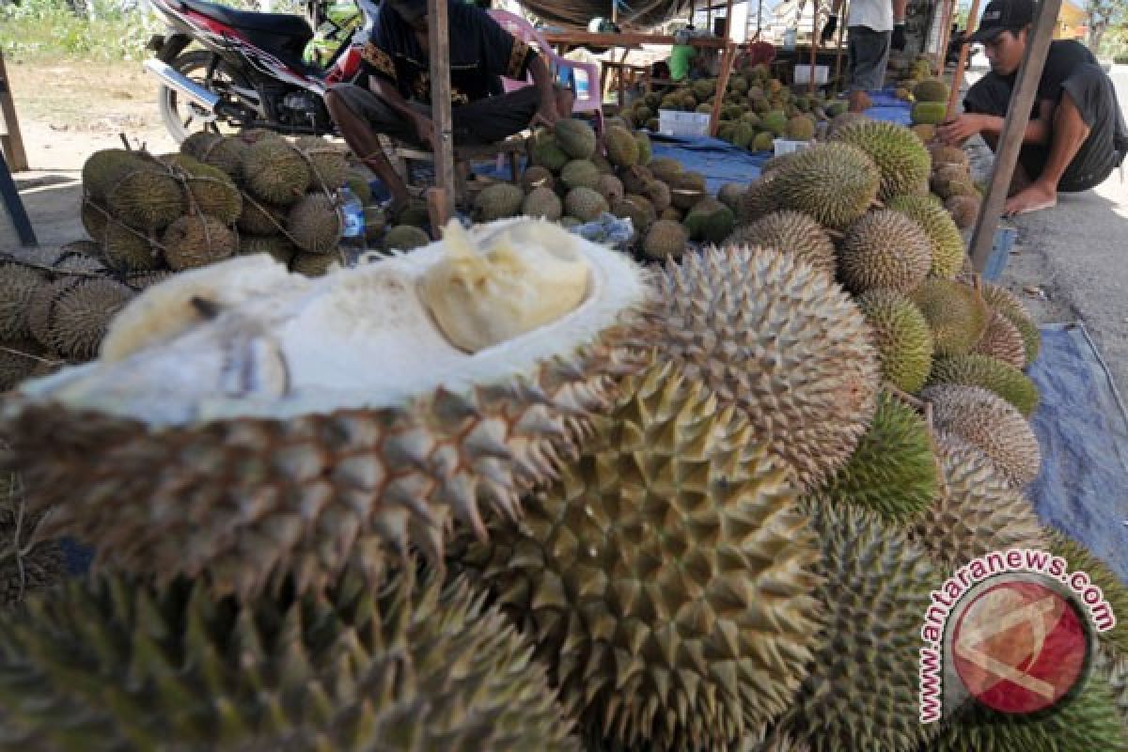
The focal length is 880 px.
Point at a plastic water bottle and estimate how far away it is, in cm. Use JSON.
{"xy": [351, 222], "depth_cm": 208.4}
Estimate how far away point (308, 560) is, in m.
0.688
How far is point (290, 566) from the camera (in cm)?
69.2
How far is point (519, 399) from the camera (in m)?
0.740
